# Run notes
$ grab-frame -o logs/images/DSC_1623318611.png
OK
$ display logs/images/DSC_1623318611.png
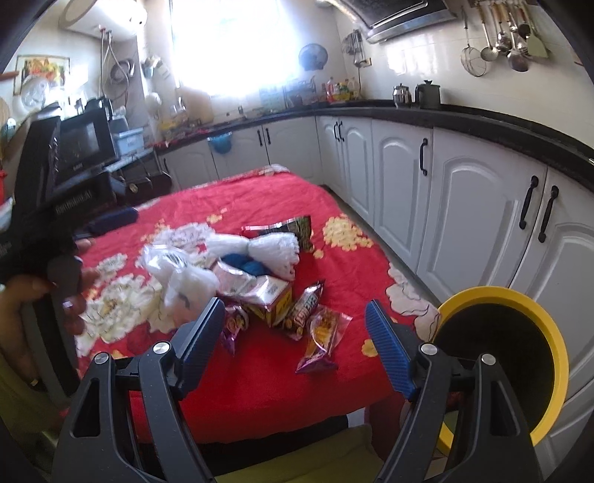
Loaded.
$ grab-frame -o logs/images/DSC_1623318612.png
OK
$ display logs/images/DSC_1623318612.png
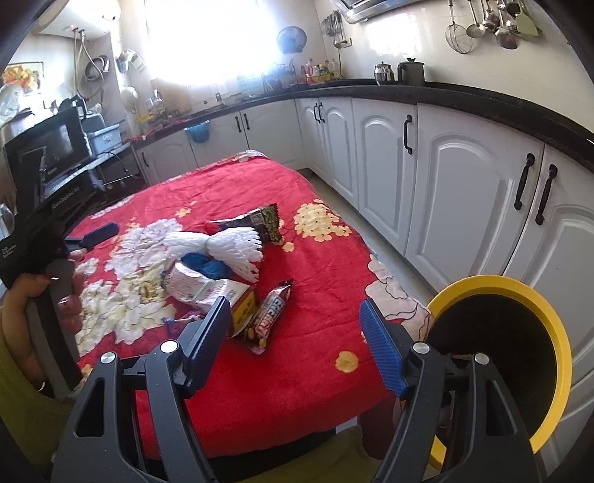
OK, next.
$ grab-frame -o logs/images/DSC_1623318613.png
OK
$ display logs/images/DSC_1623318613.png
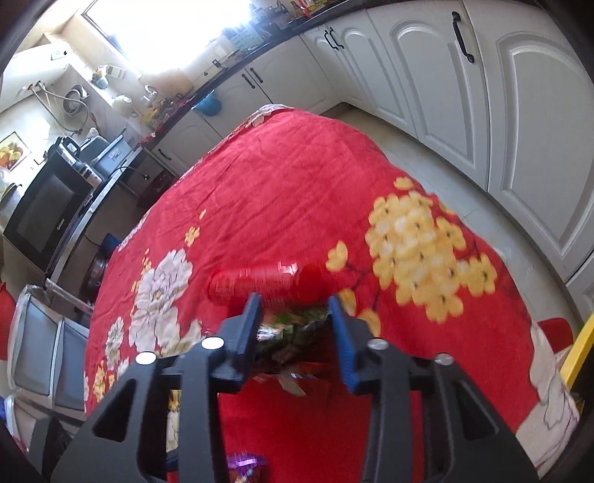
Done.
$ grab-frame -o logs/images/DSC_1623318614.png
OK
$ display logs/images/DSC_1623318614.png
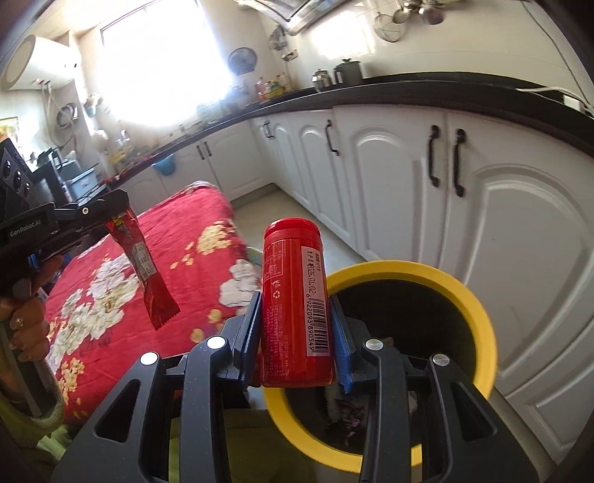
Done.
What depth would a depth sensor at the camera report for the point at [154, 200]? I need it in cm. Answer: 155.7 cm or so.
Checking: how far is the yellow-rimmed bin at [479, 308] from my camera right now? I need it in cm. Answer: Around 19.6 cm.
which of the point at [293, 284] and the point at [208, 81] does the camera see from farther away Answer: The point at [208, 81] is more distant.
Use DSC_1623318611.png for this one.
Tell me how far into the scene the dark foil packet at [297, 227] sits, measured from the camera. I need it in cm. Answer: Close to 30.9 cm.
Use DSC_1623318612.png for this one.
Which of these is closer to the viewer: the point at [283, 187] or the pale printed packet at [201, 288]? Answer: The pale printed packet at [201, 288] is closest.
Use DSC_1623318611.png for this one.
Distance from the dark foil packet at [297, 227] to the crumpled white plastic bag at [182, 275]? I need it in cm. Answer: 16.6 cm or so.
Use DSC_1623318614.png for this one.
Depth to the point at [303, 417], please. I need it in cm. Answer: Its depth is about 20.4 cm.
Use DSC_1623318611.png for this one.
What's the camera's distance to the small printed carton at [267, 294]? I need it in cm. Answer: Depth: 21.8 cm.
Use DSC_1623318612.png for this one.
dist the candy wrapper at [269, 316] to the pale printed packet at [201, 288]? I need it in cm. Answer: I'd say 7.2 cm.
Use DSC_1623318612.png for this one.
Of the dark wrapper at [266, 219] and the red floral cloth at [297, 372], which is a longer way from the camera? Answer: The dark wrapper lies farther out.
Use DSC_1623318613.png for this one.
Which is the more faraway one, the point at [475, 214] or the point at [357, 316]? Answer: Looks like the point at [475, 214].
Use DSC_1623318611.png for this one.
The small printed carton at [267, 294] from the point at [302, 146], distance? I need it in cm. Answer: That's roughly 166.7 cm.
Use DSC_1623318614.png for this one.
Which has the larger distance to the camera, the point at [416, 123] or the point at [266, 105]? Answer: Farther: the point at [266, 105]
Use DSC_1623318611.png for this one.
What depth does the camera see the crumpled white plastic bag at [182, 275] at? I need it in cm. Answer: Approximately 19.9 cm.
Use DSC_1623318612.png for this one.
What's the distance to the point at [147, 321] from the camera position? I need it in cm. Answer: The depth is 21.5 cm.
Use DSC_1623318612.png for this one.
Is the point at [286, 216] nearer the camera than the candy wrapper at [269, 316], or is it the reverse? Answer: the candy wrapper at [269, 316]
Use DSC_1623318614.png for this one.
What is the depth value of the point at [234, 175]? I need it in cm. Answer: It's about 176.0 cm away.
